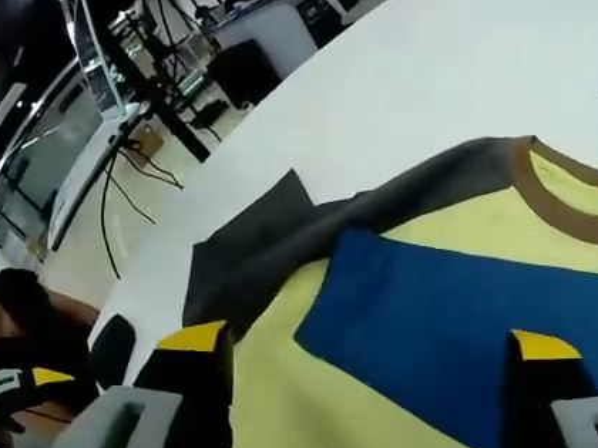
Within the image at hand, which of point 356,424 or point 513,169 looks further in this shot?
point 513,169

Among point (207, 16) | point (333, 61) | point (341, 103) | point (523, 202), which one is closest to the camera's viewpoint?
point (523, 202)

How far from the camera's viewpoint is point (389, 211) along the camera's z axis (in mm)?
197

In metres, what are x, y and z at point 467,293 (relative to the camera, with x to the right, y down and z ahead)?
(0.092, 0.042, 0.145)

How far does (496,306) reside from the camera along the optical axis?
132 mm

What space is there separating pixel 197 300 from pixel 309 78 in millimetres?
354

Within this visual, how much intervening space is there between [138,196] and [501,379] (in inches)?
120.90

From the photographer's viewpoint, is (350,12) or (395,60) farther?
(350,12)

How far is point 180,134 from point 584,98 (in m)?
0.71

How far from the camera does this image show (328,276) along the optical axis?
199 millimetres

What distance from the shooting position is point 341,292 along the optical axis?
0.19 metres

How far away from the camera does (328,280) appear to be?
198 millimetres

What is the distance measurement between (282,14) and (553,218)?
1.97 meters

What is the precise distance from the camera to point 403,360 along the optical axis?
5.74 inches

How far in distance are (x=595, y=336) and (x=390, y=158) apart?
8.13 inches

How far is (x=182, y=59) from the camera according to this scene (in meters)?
3.75

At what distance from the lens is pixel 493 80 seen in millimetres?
226

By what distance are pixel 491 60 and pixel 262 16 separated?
1.93 meters

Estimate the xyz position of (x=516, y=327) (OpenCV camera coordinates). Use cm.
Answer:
(10.9, 5.9, 11.9)

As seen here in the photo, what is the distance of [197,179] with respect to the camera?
1.366ft

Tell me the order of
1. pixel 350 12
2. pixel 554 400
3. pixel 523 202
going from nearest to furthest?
1. pixel 554 400
2. pixel 523 202
3. pixel 350 12

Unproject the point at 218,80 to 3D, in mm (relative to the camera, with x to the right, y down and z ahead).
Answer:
(-709, -1140, 2199)

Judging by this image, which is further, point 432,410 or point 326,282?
point 326,282
